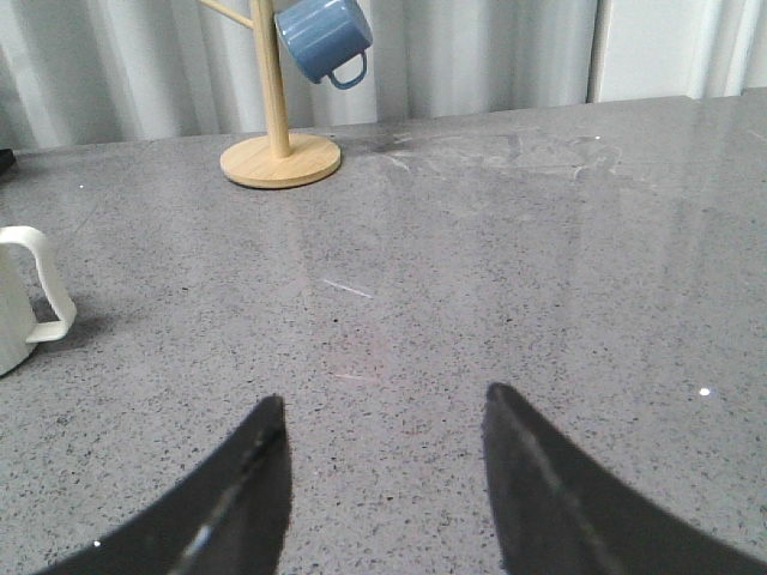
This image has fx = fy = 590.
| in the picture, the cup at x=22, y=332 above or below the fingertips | above |
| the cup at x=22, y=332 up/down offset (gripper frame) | 3.6 inches down |
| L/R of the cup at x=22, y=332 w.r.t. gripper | left |
